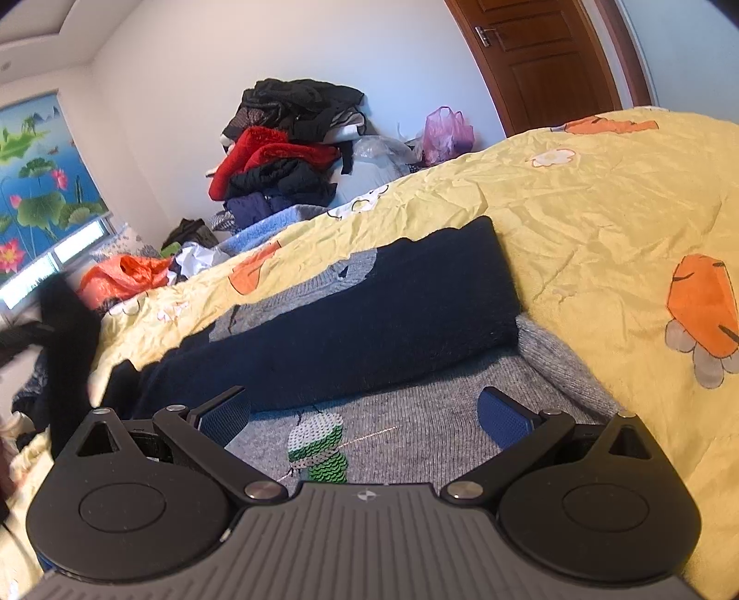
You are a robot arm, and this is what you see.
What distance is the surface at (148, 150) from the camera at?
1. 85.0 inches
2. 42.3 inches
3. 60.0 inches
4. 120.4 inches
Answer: 1
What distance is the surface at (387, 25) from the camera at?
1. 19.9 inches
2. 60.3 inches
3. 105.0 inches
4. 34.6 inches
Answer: 2
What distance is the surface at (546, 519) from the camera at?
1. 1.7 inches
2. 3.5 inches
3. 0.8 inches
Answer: 1
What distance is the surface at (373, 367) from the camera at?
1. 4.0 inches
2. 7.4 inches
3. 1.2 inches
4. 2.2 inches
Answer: 2
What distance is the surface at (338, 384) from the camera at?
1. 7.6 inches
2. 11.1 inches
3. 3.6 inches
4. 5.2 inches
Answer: 1
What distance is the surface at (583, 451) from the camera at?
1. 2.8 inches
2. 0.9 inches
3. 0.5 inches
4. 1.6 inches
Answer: 1
